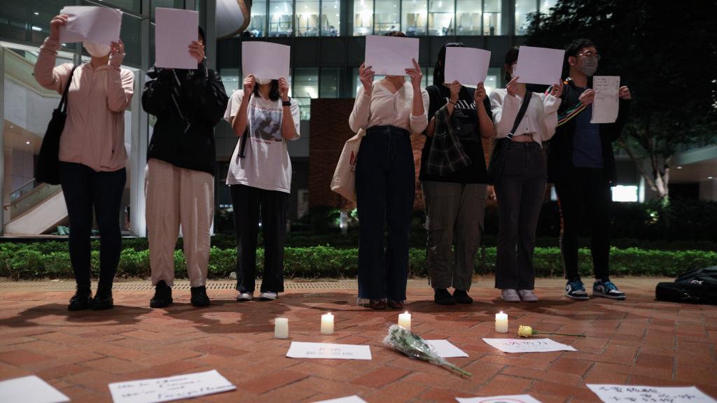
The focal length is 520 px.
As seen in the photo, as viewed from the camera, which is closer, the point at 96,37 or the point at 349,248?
the point at 96,37

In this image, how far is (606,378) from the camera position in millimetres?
2090

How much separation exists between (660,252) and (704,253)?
0.71 metres

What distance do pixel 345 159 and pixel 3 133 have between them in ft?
24.0

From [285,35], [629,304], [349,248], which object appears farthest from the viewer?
[285,35]

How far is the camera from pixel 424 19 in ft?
74.8

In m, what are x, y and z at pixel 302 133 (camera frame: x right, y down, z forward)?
(-2.55, -3.13, 23.61)

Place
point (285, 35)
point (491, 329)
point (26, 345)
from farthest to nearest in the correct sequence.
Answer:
point (285, 35)
point (491, 329)
point (26, 345)

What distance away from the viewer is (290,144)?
79.6 ft

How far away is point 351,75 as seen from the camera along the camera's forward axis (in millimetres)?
23141

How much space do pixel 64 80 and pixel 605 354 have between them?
3649 mm

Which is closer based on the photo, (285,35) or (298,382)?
(298,382)

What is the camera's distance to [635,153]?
983 inches

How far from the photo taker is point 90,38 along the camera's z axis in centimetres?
319

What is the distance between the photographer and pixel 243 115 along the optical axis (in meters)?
3.74

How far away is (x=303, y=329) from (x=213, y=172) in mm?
1467

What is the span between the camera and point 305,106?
23.1m

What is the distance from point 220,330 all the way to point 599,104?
3.31 meters

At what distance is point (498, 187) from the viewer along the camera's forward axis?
4062mm

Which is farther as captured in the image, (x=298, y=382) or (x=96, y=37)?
(x=96, y=37)

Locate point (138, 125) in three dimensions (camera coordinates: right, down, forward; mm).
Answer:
(-4043, -1399, 9492)

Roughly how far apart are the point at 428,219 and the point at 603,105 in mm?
1689

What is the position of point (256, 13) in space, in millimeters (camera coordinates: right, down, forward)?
(-4682, -8640, 23688)
